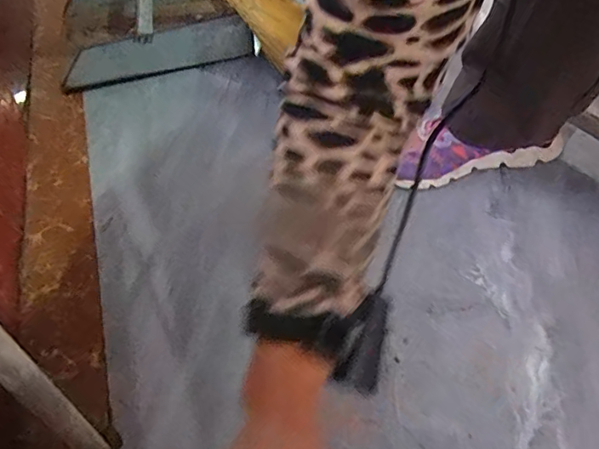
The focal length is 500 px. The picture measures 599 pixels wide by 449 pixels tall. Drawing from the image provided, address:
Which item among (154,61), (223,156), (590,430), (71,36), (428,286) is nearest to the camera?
(590,430)

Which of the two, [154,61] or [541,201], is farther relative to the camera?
[154,61]

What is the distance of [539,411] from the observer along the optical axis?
0.45 m

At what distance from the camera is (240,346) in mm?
490

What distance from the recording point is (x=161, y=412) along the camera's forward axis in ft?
1.48

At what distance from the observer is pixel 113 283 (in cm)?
54.6

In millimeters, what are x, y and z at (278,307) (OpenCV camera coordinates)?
(-13, 49, 300)

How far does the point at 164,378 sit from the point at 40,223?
0.895ft

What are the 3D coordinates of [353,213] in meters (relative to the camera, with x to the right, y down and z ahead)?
(0.033, -0.007, 0.306)

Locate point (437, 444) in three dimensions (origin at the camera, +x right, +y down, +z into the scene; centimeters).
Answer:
(11.6, 18.4, 42.7)

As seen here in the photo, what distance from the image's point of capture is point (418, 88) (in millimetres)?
287

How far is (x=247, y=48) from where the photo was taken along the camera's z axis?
0.85 meters

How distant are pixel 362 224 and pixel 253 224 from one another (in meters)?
0.29

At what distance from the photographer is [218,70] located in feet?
2.71

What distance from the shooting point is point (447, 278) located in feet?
1.77

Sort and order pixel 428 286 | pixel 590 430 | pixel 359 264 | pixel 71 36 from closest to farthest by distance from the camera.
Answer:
pixel 359 264 < pixel 590 430 < pixel 428 286 < pixel 71 36

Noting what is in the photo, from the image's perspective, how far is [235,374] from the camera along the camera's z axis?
0.47 meters

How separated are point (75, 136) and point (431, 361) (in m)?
0.58

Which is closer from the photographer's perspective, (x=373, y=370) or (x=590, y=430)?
(x=373, y=370)

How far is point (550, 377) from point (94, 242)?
0.51m

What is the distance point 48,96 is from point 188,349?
0.53 m

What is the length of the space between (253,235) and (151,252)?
119 millimetres

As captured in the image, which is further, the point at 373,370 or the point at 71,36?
the point at 71,36
